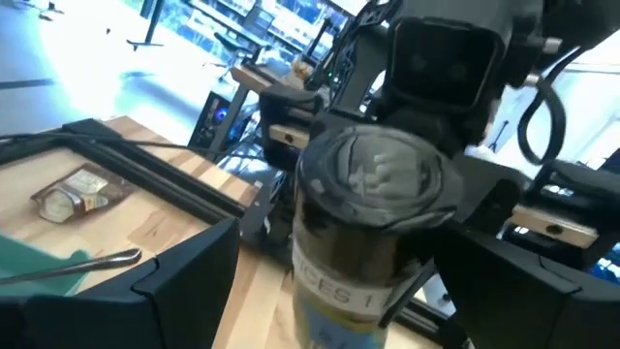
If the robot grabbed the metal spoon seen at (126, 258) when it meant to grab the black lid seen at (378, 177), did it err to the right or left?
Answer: left
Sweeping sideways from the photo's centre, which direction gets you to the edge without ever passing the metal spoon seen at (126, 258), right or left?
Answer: right
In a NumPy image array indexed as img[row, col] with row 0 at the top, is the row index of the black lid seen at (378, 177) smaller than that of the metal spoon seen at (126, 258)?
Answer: yes
